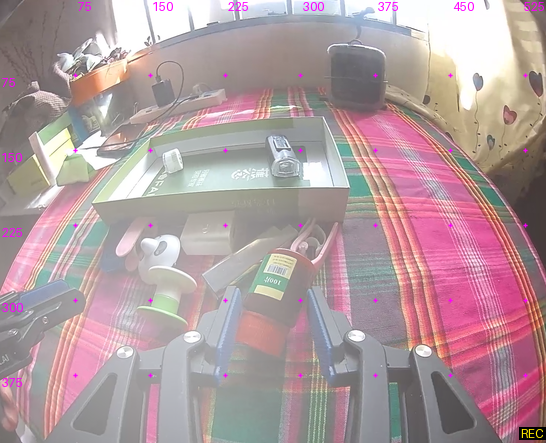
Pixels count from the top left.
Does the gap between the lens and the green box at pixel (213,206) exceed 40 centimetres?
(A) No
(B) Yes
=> A
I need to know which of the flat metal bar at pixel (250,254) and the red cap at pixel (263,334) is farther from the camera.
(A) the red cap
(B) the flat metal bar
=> B
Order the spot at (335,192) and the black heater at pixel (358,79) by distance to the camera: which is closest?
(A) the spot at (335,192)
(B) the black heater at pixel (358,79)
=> A
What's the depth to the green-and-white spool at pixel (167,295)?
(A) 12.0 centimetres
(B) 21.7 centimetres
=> A
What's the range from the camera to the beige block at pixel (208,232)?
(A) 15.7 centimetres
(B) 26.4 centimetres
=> A
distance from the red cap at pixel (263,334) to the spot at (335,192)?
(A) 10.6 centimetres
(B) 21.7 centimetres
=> A
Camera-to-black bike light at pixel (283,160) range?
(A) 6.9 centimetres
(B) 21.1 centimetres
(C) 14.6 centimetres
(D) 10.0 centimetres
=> B
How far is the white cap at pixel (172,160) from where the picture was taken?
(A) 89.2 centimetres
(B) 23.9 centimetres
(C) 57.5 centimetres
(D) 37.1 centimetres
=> B
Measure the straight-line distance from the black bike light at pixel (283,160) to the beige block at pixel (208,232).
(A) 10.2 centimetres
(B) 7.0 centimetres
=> A
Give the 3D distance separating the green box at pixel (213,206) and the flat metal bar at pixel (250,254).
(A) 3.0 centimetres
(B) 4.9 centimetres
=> B
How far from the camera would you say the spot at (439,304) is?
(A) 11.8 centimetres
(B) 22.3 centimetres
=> A
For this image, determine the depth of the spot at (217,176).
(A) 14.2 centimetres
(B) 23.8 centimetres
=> B
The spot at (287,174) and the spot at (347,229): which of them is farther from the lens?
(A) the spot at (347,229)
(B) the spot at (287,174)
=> B
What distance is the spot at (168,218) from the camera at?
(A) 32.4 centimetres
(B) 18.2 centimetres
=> B
